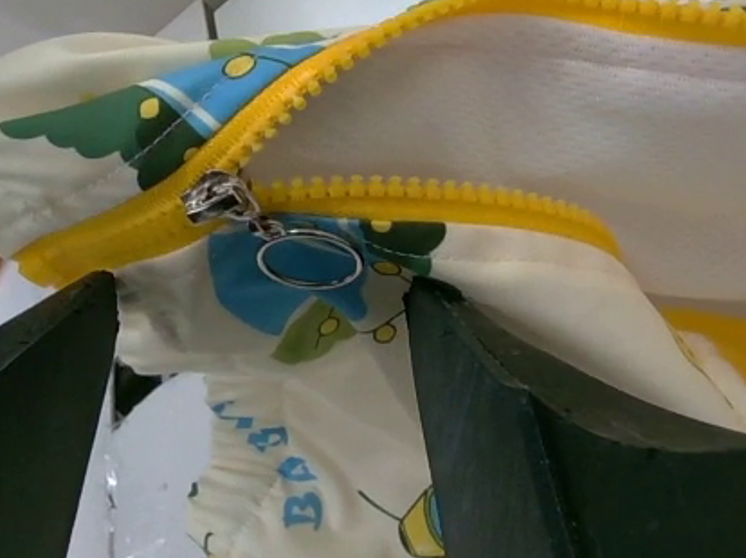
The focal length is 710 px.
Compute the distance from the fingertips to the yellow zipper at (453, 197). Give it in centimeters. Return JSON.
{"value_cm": 4.5}
